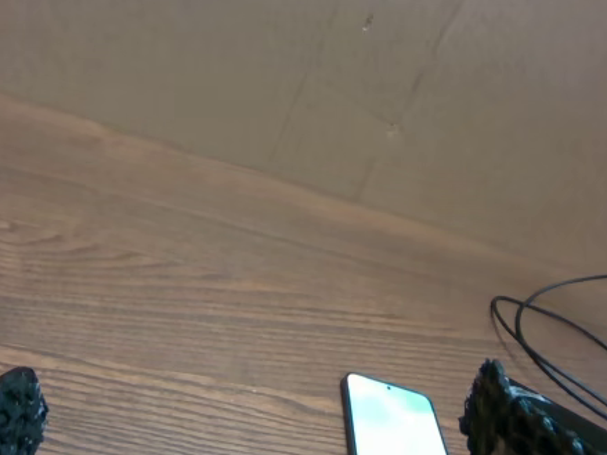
the point at (x=180, y=425) observed depth: 0.263 m
3D dist the point at (x=241, y=350) to the point at (x=180, y=425): 0.082 m
shallower of the point at (x=239, y=68) and the point at (x=58, y=197): the point at (x=58, y=197)
3D dist the point at (x=192, y=180) to the point at (x=188, y=400): 0.309 m
the point at (x=188, y=400) depth from viewpoint: 0.279 m
depth at the point at (x=192, y=180): 0.532 m
the point at (x=241, y=350) z-depth: 0.335 m
the point at (x=300, y=143) z distance from camera: 0.628 m
